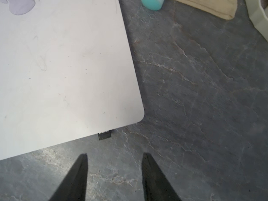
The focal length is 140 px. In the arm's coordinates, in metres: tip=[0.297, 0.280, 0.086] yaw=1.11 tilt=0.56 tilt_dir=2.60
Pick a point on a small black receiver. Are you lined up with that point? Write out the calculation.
Small black receiver: at (105, 135)
Where the gripper would land: (111, 134)
Gap right in the image ≈ -0.006 m
Gap up in the image ≈ -0.001 m
Image right, in the arm's axes = (cos(yaw), sin(yaw)) = (cos(1.11), sin(1.11)) = (0.445, 0.896)
Image up, in the arm's axes = (-sin(yaw), cos(yaw)) = (-0.896, 0.445)
Move = gap right × image right + gap up × image up = -0.006 × (0.445, 0.896) + (-0.001) × (-0.896, 0.445) = (-0.002, -0.006) m
Target = tip + move = (0.297, 0.280) + (-0.002, -0.006) = (0.295, 0.274) m
Length of the move = √((-0.002)² + (-0.006)²) = 0.006 m
Lined up (within 0.02 m)? 0.006 < 0.02, so yes
